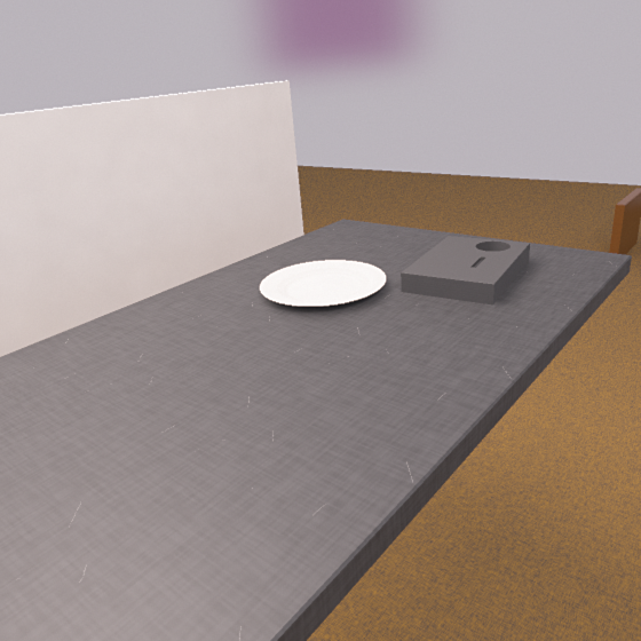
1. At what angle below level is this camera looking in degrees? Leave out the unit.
24
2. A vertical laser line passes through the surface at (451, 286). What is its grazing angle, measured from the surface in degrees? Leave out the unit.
0
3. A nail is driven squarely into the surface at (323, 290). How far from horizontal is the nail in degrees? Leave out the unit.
90
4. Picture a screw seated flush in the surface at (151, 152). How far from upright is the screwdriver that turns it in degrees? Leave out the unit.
90
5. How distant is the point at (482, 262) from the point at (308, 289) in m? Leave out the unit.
0.253
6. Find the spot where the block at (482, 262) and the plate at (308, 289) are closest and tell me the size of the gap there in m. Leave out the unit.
0.023
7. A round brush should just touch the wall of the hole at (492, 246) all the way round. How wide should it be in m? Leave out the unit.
0.052
